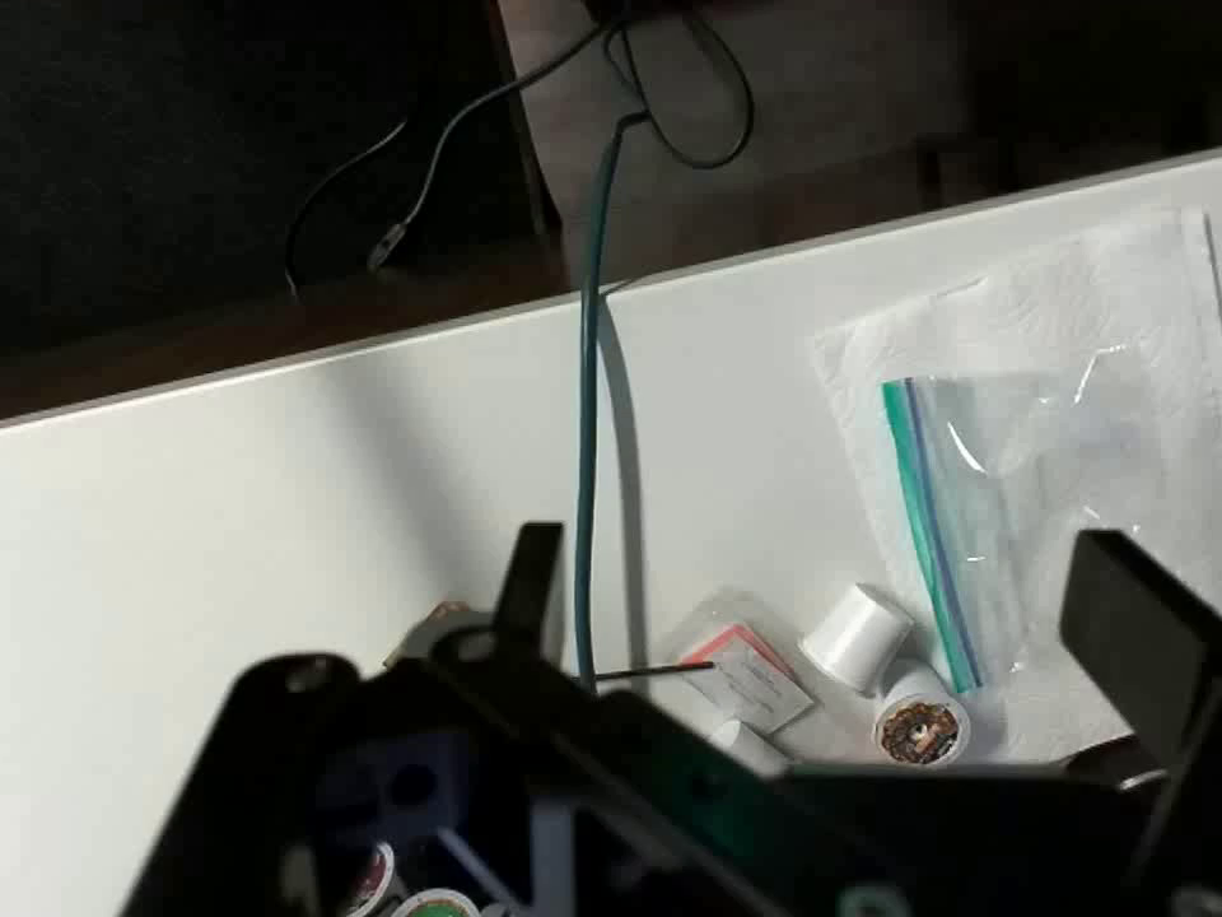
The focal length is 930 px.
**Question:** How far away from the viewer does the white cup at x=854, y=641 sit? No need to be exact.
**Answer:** About 49 cm from the camera.

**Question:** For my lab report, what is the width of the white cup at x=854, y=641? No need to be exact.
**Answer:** Around 5 cm, I'd say.

